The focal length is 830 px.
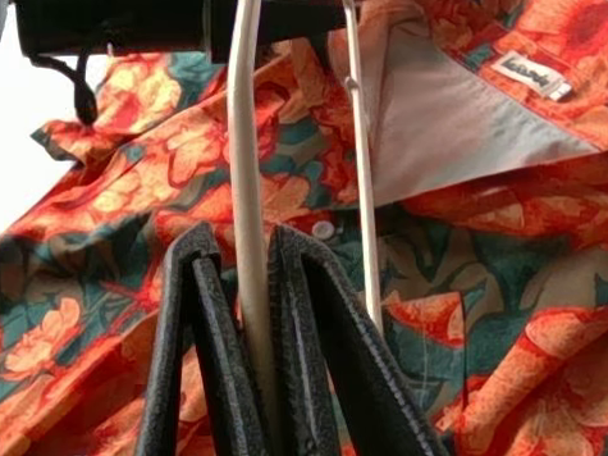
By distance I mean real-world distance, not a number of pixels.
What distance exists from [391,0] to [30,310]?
0.32 meters

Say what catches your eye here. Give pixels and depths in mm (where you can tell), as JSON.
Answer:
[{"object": "shirt", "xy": [522, 333], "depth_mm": 364}, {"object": "hanger", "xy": [245, 140]}]

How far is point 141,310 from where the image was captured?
51.7 cm

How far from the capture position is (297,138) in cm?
55.3

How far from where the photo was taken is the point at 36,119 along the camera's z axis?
73.3 cm

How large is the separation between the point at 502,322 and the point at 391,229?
0.279ft

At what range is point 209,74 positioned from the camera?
0.65m

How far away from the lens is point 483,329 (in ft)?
1.30

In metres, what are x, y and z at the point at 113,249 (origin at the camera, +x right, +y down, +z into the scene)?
(-0.129, 0.014, 0.545)

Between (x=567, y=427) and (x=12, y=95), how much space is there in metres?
0.61

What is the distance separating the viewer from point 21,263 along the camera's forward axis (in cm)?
57.7

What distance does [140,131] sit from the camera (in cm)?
64.6

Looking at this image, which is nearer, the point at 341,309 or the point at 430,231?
the point at 341,309

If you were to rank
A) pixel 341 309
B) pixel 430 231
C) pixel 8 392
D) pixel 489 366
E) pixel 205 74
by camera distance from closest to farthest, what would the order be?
1. pixel 341 309
2. pixel 489 366
3. pixel 430 231
4. pixel 8 392
5. pixel 205 74

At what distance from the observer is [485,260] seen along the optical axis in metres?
0.42

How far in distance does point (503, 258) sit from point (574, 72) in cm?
12.2

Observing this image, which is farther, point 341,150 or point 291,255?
point 341,150

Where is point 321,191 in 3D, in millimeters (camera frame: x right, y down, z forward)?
(9, -22, 512)
